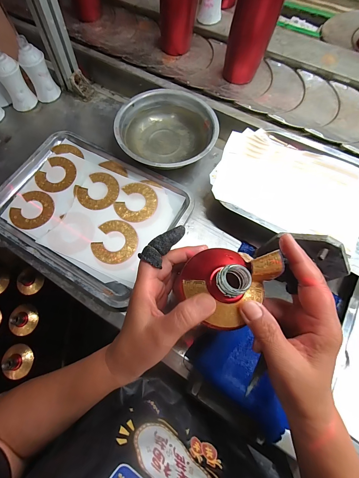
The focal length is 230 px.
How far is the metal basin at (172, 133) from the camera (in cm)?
46.4
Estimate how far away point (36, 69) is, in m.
0.495
